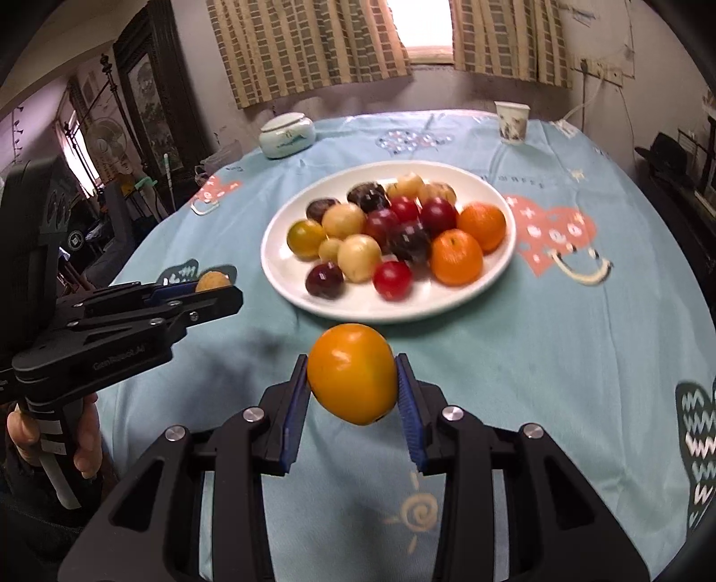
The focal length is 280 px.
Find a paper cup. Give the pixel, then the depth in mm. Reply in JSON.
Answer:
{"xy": [512, 121], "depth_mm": 384}

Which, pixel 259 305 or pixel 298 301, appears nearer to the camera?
pixel 298 301

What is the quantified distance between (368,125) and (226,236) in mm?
462

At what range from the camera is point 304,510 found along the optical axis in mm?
129

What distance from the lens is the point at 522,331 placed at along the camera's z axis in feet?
0.598

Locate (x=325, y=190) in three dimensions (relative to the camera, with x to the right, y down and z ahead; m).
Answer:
(-0.038, -0.132, 0.339)

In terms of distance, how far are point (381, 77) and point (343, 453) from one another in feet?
3.790

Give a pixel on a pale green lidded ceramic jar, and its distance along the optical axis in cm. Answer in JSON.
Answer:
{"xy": [287, 135], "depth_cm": 51.9}

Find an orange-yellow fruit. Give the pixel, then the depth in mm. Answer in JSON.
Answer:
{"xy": [353, 374], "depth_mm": 99}

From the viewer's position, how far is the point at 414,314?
17.7cm

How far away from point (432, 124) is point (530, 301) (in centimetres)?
50.9

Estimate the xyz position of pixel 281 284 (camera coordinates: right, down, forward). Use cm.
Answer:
(-6.2, -0.7, 22.9)

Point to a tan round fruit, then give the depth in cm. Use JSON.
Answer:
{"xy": [212, 280], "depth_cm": 16.2}

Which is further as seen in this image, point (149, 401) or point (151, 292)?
point (149, 401)

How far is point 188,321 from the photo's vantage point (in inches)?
4.91

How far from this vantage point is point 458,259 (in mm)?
199

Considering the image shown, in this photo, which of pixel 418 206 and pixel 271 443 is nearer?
pixel 271 443

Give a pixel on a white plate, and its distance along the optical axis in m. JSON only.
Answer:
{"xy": [277, 264], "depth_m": 0.260}

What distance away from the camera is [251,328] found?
239mm

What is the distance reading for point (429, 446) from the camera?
6.7cm

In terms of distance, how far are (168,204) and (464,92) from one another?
186.7 centimetres

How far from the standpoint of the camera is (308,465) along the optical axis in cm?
15.1
